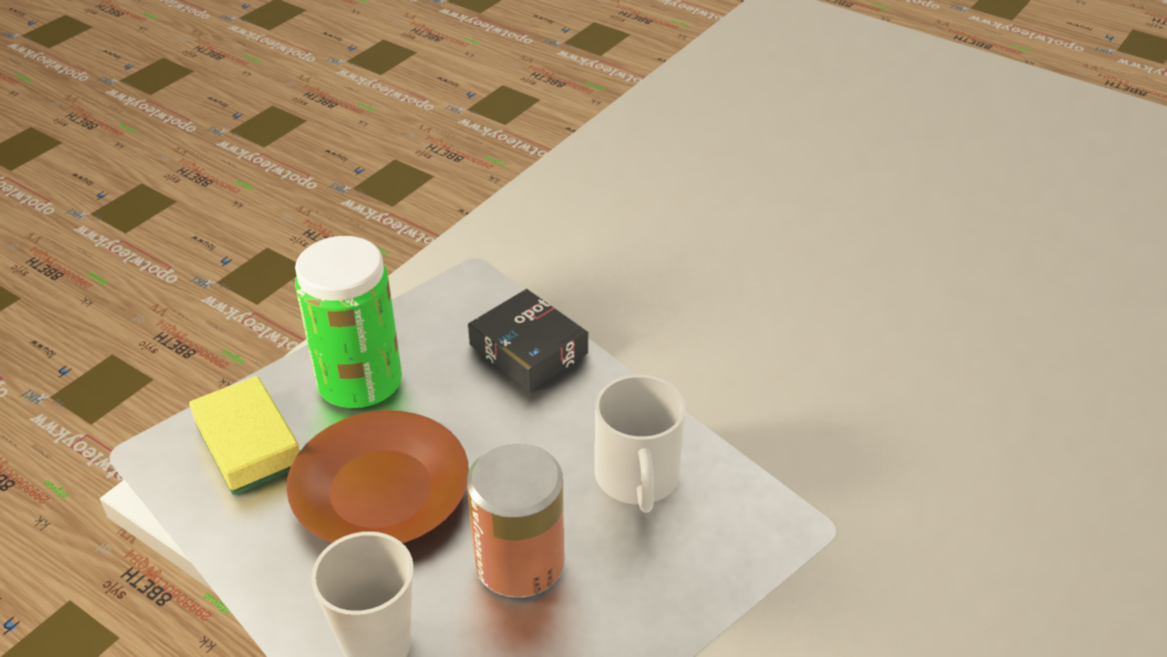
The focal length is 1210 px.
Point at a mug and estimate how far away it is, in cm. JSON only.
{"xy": [635, 456], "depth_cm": 100.7}
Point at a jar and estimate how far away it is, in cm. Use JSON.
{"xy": [348, 321], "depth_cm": 105.5}
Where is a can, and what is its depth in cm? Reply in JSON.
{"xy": [517, 519], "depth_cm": 90.6}
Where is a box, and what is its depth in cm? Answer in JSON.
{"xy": [528, 338], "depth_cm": 116.0}
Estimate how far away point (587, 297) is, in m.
1.252
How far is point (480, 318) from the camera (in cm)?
118.3
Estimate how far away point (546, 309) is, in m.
1.192
